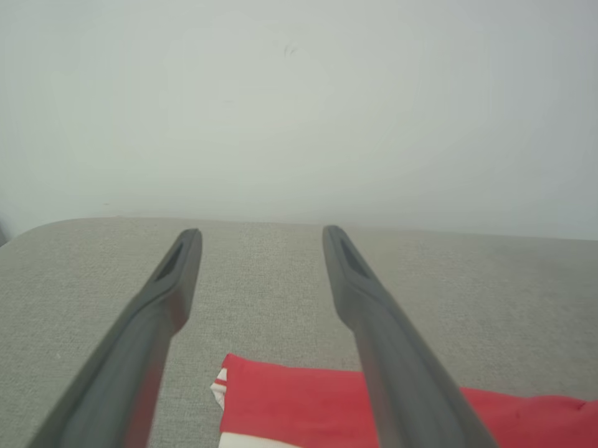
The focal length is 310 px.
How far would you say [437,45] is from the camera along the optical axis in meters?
0.536

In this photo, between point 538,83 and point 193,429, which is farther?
point 538,83

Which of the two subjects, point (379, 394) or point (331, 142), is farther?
point (331, 142)

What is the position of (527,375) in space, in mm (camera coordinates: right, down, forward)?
(199, 133, 275)

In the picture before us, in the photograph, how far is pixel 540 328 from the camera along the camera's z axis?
327mm

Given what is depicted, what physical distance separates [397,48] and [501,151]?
30.7 cm

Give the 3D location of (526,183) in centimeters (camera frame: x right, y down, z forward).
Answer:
(49.2, -8.8, 67.8)

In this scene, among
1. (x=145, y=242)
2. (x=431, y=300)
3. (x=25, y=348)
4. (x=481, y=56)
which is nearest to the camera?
(x=25, y=348)

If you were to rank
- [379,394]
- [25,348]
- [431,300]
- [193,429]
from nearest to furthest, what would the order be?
[379,394], [193,429], [25,348], [431,300]

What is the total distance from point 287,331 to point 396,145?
0.466 metres

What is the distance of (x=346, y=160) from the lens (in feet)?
2.064

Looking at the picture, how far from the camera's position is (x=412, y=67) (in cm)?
55.0

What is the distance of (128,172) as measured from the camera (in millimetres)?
618

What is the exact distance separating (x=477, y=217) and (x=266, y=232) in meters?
0.517

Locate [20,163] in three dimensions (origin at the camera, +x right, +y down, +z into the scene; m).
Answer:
(-0.599, -0.130, 0.596)

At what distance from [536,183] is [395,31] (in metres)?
0.453

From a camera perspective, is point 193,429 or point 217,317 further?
point 217,317

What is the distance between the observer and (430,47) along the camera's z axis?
0.537m

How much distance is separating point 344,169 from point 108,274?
46.8cm

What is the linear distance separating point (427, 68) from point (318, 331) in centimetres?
51.0

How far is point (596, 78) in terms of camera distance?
1.895ft

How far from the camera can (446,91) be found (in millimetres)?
574

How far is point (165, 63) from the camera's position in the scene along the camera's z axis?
1.707 feet
